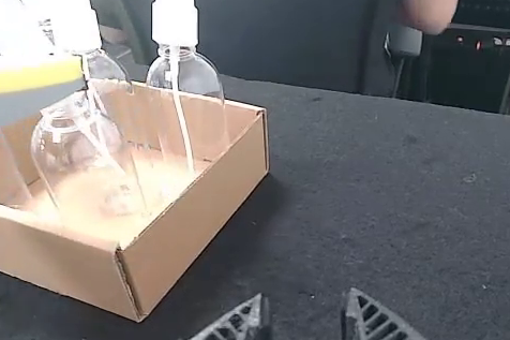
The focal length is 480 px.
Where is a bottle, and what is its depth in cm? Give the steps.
Location: (179, 71)
Edges: (154, 88), (216, 75)
Apparent span = sqrt((216 - 154)^2 + (88 - 75)^2) = 63 px
Real span ≈ 3.4 cm
Depth = focal length * real span / apparent span = 480 * 3.4 / 63 = 25.9 cm
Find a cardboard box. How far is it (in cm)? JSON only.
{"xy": [124, 277], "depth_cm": 21.9}
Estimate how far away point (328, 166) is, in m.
0.35
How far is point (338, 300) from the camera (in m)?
0.26
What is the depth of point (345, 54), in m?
0.64
